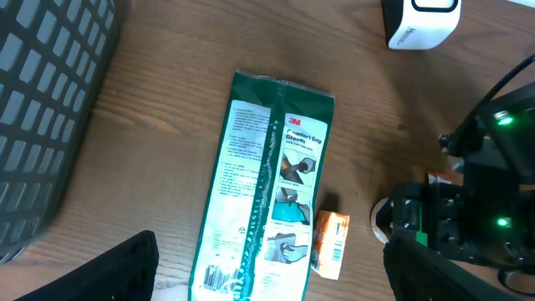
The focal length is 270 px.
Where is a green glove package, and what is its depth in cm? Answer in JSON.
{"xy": [252, 262], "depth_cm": 31.1}
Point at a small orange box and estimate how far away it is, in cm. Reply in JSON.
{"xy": [331, 221], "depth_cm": 32.2}
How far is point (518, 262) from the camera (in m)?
0.19
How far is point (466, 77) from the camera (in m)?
0.44
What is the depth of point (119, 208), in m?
0.34
